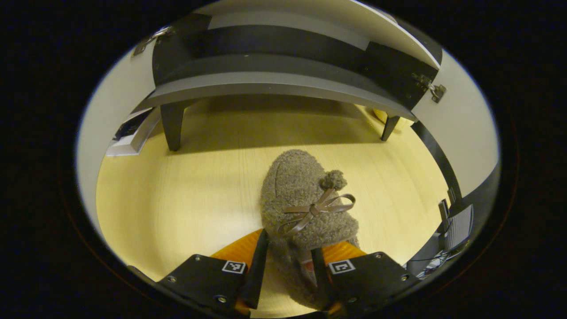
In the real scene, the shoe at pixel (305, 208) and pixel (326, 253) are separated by 0.046 m, point to point.
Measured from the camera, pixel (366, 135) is 0.282 m away.
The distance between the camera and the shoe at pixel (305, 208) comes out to 0.107 m.
